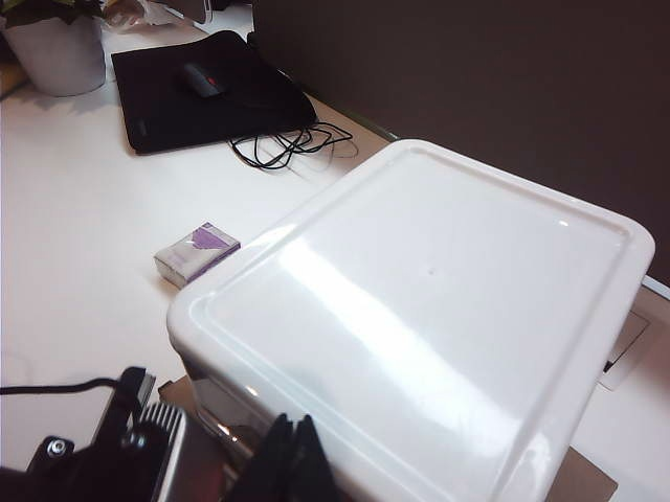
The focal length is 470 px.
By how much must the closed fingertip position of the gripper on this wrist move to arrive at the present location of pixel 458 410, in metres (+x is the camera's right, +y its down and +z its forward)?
(0.044, 0.011, 0.048)

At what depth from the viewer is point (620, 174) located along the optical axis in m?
0.489

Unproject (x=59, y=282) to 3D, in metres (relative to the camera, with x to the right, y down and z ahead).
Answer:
(-0.303, 0.036, 0.514)

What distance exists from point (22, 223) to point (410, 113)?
0.526 metres

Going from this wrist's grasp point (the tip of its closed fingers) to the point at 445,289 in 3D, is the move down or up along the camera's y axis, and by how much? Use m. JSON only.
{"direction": "up", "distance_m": 0.022}

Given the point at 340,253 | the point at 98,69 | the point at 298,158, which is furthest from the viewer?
the point at 98,69

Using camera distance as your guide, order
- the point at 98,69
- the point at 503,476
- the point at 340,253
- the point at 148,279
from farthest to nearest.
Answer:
the point at 98,69 → the point at 148,279 → the point at 340,253 → the point at 503,476

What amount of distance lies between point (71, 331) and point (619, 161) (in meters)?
0.570

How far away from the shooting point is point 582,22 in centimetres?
45.1

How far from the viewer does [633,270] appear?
18.7 centimetres

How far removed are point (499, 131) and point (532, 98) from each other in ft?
0.194

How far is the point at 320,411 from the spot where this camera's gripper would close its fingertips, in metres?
0.047

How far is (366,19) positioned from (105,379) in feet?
1.830

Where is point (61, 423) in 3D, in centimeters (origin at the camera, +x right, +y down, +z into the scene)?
(-23.3, 14.5, 39.8)

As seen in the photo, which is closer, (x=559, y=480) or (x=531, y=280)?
(x=531, y=280)

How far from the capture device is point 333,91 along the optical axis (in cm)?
80.7

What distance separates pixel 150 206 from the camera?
617 mm

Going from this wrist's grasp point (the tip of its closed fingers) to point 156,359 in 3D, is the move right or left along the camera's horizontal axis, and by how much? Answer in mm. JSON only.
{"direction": "left", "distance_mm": 163}

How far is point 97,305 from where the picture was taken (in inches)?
19.37

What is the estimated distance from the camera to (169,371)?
437 mm

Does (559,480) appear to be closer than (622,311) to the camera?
No

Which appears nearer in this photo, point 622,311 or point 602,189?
point 622,311

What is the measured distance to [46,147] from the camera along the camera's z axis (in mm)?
713

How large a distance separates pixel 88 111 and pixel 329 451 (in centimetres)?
84.0

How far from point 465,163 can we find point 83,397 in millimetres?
377

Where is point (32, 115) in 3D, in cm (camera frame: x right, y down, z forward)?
(-50.7, -22.1, 78.6)

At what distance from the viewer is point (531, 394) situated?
0.487 ft
